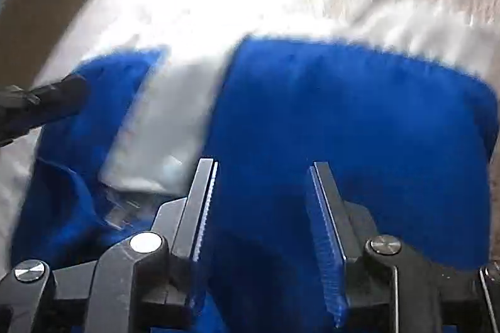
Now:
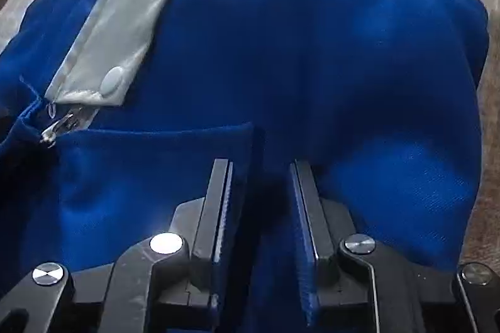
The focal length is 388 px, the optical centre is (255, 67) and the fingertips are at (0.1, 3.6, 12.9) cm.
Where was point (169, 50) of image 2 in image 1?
[218, 140]
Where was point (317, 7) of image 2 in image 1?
[348, 96]
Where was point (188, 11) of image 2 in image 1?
[233, 104]
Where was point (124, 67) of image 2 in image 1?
[181, 160]
